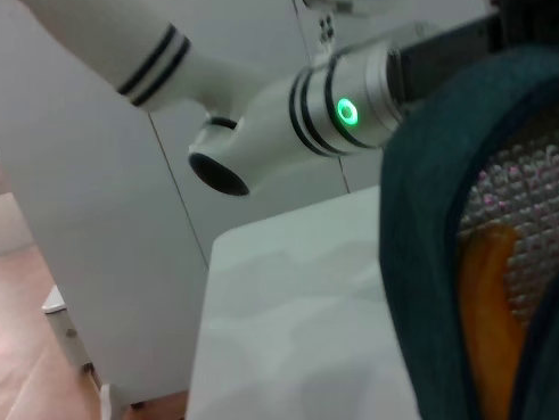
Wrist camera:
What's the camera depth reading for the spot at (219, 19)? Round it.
~4 feet.
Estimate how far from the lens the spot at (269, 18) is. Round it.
~4 feet.
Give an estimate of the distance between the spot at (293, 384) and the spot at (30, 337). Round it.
~8 feet.
